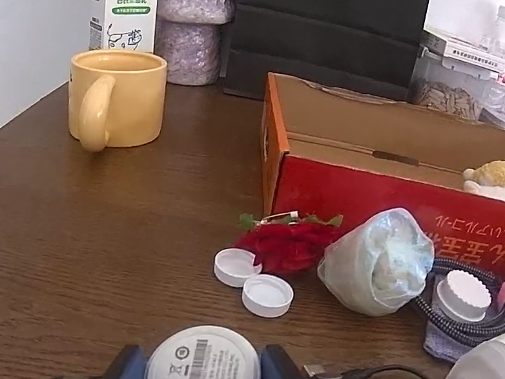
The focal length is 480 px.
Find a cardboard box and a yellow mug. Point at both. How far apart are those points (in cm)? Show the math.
Cardboard box: pixel (355, 149), depth ~ 52.3 cm
Yellow mug: pixel (115, 90), depth ~ 41.6 cm
Gap in the image plane ~ 25.4 cm
Depth gap = 52.3 - 41.6 = 10.7 cm
Total distance = sqrt(gap in the image plane**2 + depth gap**2) = sqrt(25.4**2 + 10.7**2) = 27.6 cm
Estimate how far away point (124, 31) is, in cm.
57.3
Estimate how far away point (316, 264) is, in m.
0.327
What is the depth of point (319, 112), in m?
0.507
